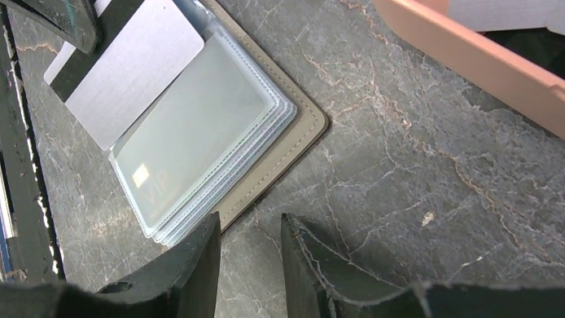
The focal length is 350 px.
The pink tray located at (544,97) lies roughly 10.4 cm from the fingertips.
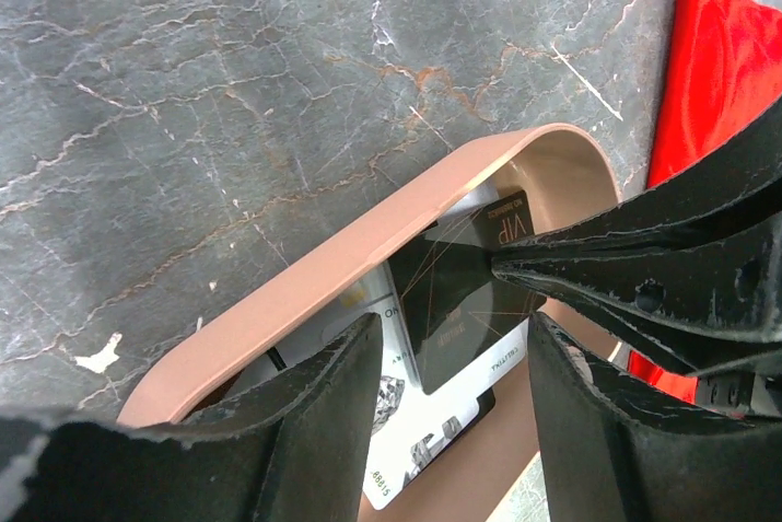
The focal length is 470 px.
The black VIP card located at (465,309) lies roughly 2.8 cm from the fingertips.
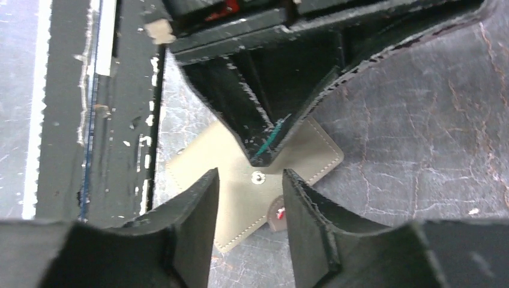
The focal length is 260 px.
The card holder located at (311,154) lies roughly 4.5 cm from the fingertips.
